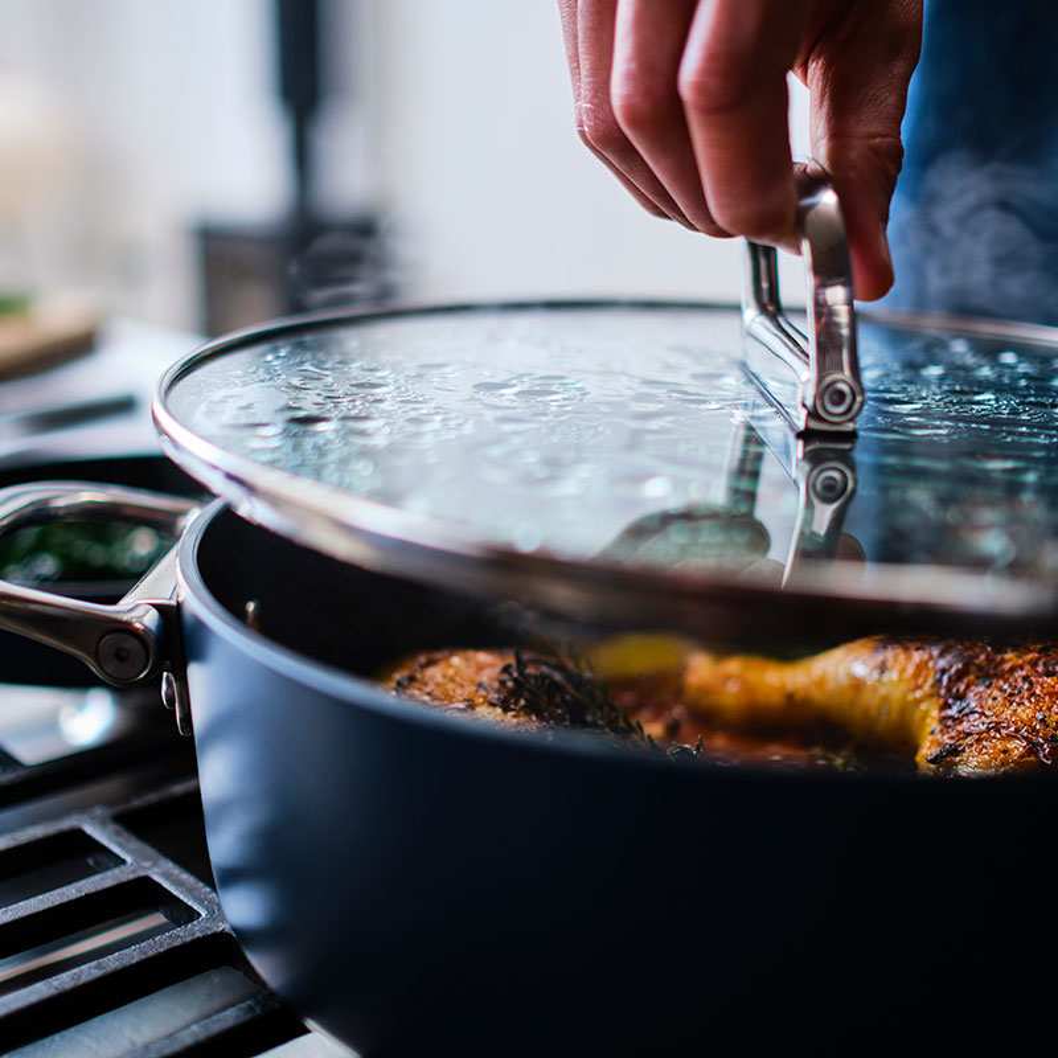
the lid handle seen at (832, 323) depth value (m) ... 0.345
